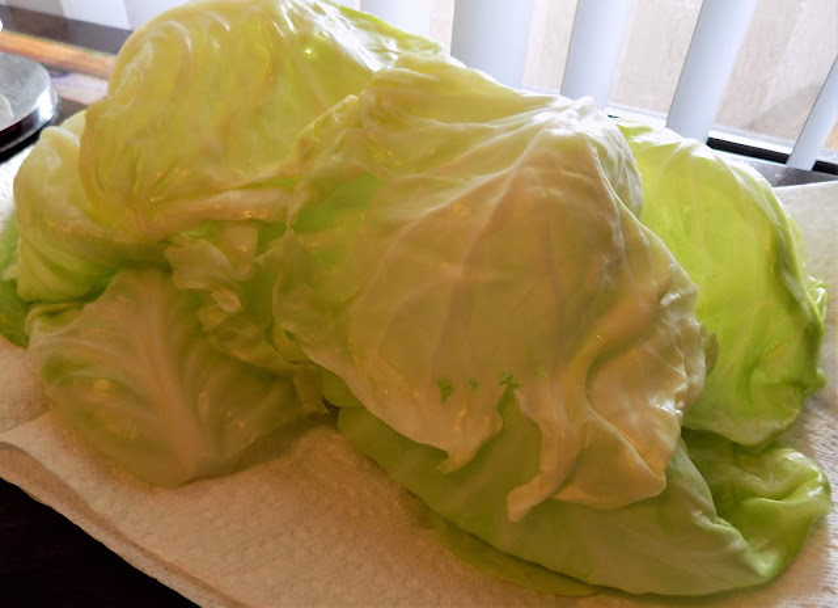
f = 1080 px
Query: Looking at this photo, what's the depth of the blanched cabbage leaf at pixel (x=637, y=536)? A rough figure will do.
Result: It's 14 inches away.
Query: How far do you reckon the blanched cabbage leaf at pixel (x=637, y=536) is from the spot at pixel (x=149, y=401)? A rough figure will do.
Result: Best guess: 7 inches.
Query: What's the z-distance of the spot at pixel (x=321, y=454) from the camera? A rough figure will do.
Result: It's 16 inches away.
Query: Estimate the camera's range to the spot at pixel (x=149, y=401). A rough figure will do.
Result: 15 inches or so.
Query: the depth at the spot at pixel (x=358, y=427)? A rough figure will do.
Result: Roughly 15 inches.
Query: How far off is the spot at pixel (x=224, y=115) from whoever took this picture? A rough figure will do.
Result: About 16 inches.
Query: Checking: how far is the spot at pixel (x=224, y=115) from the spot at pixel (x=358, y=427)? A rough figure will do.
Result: It comes to 5 inches.
